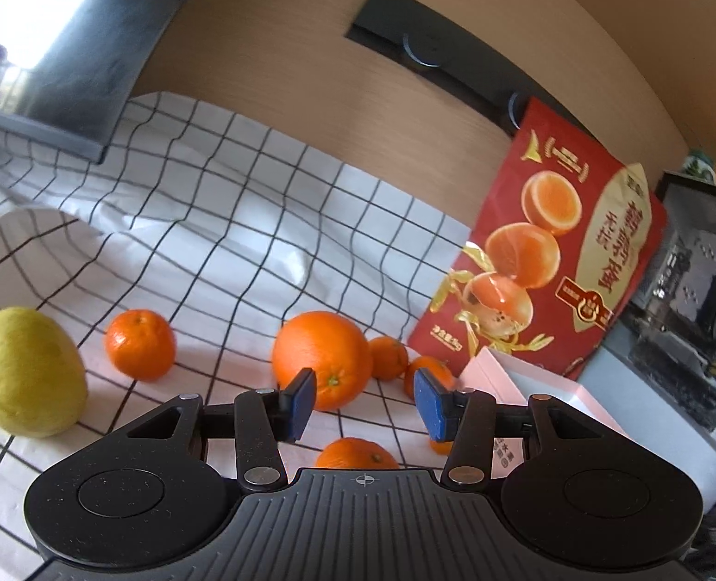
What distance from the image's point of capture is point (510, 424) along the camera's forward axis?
0.276 ft

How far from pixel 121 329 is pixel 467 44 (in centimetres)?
44.8

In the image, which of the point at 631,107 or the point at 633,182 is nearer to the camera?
the point at 633,182

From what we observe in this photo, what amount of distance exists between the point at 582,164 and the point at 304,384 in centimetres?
40.8

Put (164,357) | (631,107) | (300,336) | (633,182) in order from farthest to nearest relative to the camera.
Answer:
1. (631,107)
2. (633,182)
3. (300,336)
4. (164,357)

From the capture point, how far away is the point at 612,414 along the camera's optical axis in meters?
0.37

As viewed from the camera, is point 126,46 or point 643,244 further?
point 643,244

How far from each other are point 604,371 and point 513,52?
467mm

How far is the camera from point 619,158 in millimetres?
399

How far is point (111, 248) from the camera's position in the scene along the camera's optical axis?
0.26 m

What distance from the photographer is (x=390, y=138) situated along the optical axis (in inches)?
15.20

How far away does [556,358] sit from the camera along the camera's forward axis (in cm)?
38.7

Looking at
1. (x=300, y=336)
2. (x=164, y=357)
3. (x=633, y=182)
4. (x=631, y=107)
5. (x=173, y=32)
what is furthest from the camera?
(x=631, y=107)

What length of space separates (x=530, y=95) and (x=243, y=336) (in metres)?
0.44

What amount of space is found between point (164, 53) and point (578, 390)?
0.68m

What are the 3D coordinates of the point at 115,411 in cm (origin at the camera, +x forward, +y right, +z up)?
(15.1, -13.6, -6.8)

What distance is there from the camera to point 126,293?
24.6 cm

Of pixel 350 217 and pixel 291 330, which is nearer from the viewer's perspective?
pixel 291 330

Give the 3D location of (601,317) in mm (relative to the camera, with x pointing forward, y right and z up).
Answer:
(373, 320, -35)

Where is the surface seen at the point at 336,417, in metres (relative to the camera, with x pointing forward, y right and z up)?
(0.247, -0.017, -0.095)

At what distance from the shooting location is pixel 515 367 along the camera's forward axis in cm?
37.4

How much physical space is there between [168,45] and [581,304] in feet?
1.97

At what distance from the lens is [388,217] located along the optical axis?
41.7cm
